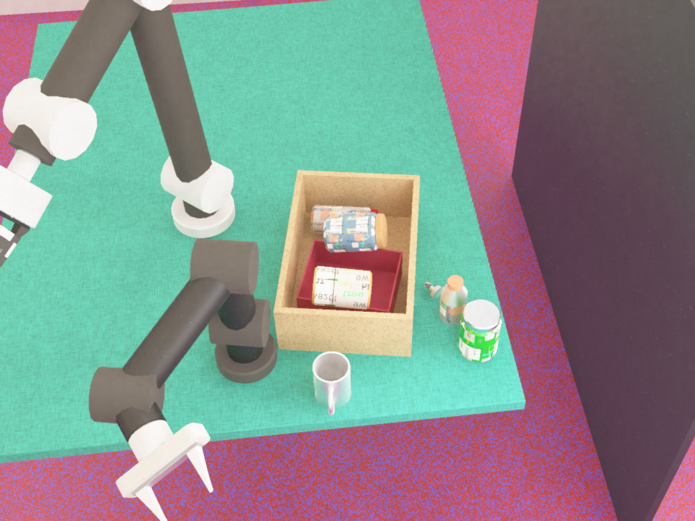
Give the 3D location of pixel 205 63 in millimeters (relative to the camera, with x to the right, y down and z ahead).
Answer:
(-367, -511, 2447)

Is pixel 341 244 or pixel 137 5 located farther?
pixel 341 244

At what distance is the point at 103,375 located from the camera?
59.57 inches

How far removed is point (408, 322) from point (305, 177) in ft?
1.429

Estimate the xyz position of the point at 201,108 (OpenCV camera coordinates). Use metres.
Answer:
(-0.360, -0.376, 2.333)

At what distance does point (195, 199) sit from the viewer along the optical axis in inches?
77.24

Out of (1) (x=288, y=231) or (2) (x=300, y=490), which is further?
(2) (x=300, y=490)

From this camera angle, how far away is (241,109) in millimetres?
2326

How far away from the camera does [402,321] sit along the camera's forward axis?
5.757 feet

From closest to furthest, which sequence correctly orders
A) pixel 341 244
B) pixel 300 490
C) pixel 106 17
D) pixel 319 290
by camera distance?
pixel 106 17 < pixel 319 290 < pixel 341 244 < pixel 300 490

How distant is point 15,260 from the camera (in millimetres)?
2024

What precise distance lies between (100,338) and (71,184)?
1.498 ft

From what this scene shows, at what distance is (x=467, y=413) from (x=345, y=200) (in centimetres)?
54.9

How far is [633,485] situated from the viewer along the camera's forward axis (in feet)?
7.465

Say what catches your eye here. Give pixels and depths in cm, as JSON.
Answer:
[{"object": "jar", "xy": [479, 331], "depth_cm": 174.9}, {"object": "bolt", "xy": [434, 289], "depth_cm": 191.1}]

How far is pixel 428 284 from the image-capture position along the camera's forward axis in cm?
193.0

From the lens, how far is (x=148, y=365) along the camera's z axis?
151.8cm

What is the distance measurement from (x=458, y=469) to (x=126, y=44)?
4.715 feet
